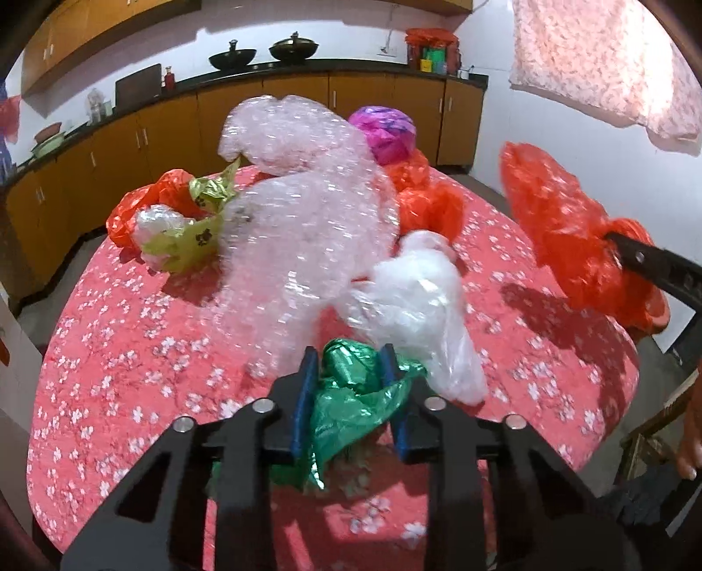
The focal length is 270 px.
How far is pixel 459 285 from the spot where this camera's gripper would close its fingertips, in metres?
0.067

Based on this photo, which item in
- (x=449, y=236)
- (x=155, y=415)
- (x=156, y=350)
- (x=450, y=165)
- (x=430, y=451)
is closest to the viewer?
(x=430, y=451)

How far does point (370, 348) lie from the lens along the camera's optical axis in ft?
0.387

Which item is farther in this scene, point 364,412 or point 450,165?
point 450,165

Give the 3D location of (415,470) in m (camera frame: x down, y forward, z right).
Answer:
(0.086, 0.101, 0.030)

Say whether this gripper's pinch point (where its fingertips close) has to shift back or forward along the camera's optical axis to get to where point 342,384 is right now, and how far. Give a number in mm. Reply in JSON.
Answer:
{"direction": "back", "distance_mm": 26}

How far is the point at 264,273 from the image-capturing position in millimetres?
111

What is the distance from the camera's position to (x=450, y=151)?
5.711ft

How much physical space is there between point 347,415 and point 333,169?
13.7 centimetres

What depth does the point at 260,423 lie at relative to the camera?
67 mm

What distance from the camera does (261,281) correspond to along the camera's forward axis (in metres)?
0.111

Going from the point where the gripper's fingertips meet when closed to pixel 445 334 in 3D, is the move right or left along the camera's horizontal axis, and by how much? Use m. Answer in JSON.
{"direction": "right", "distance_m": 0.043}

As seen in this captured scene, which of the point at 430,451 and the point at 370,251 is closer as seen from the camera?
the point at 430,451

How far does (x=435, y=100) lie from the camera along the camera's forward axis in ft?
4.730

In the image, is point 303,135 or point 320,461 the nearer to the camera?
point 320,461

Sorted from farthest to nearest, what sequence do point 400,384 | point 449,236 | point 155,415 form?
point 449,236, point 155,415, point 400,384

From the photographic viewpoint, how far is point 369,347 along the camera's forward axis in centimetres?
11.8

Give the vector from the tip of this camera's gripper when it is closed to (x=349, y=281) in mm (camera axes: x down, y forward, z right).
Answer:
(-37, 5, 0)

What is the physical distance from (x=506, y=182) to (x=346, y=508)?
191 millimetres

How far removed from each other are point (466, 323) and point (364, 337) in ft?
0.280

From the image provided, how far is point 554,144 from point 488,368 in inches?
66.94

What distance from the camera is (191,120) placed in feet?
3.666

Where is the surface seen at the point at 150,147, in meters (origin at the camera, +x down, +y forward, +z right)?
(-0.804, 1.107, -1.175)

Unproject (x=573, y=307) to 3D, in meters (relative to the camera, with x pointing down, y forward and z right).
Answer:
(0.015, 0.134, 0.148)

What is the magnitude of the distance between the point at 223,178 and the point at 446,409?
297 millimetres

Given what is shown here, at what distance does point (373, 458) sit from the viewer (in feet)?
0.351

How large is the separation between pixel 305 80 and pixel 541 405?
5.454ft
